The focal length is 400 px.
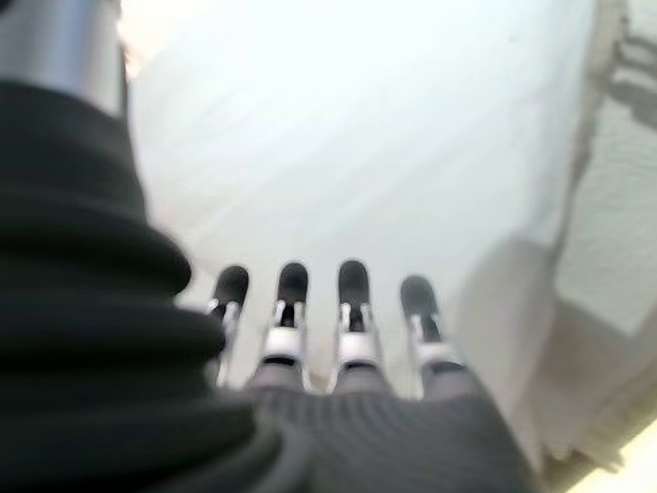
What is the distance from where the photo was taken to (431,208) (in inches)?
14.00

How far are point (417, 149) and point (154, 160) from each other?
475mm

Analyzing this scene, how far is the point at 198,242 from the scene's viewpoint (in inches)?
19.00

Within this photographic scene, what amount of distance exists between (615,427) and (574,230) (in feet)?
0.642

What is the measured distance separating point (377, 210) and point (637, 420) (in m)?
0.325

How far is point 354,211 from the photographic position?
1.257ft

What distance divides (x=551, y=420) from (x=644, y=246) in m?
0.174

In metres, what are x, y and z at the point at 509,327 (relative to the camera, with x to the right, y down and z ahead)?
(0.147, 0.066, 0.340)

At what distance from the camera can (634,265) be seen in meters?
0.370

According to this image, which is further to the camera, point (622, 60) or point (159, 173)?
point (159, 173)

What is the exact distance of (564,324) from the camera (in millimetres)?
376

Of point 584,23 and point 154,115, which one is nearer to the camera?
point 584,23

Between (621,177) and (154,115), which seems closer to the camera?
(621,177)

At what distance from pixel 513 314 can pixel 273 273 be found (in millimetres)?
218

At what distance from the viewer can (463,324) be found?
1.109 ft

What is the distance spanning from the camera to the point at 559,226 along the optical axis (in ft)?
1.190

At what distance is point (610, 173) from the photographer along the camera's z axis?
0.375 m

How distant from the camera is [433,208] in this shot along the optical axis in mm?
354

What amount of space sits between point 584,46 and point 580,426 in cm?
33.6

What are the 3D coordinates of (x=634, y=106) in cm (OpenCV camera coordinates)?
(26.8, -12.3, 37.0)

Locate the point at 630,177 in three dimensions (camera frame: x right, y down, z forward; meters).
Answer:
(0.265, -0.061, 0.371)
